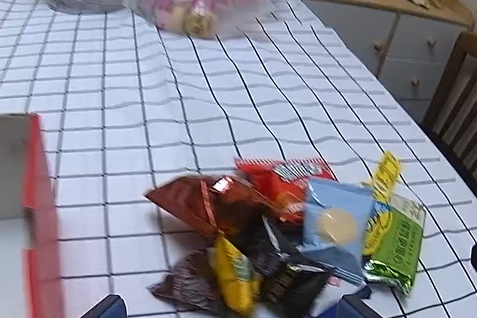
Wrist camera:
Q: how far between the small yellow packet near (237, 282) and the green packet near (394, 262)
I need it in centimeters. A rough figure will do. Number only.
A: 15
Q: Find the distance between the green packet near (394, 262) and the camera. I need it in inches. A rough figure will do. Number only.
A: 14
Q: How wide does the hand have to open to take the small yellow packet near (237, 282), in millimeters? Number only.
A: 27
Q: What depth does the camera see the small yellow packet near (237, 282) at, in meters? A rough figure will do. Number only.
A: 0.28
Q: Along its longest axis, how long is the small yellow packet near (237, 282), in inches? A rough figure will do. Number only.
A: 2
